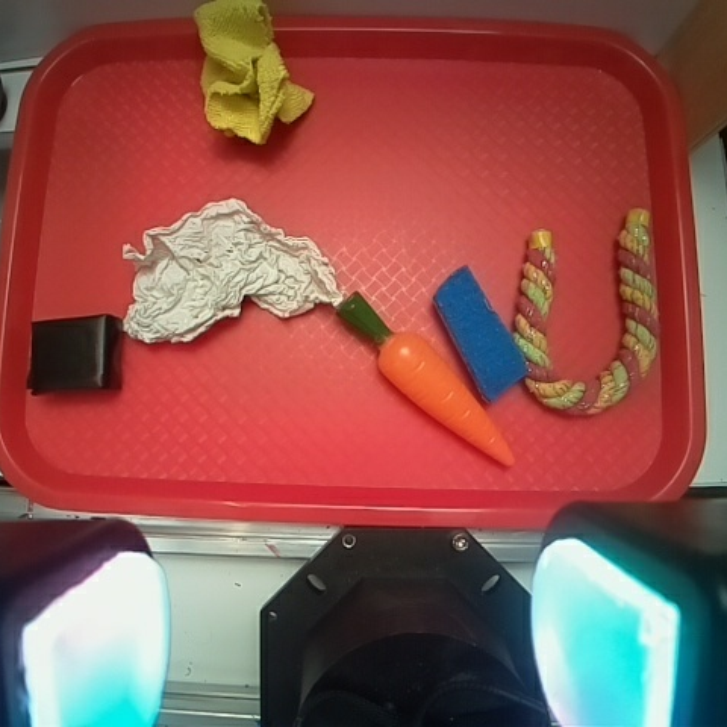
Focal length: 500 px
If a vertical crop line were drawn between the toy carrot and the white crumpled wad, which side, left or right, should you keep to retain the toy carrot?
[A] right
[B] left
A
Counting pixel columns from the left edge, does the small black block at (x=74, y=353) sit in a lower-numbered column than the blue sponge?
[A] no
[B] yes
B
A tray lid slides in from the camera's right side. Which is hidden last: the blue sponge or the white crumpled wad?
[A] the white crumpled wad
[B] the blue sponge
A
If the picture were reflected across its vertical centre line, is the small black block at (x=74, y=353) then to the right or left of the toy carrot?
[A] right
[B] left
A
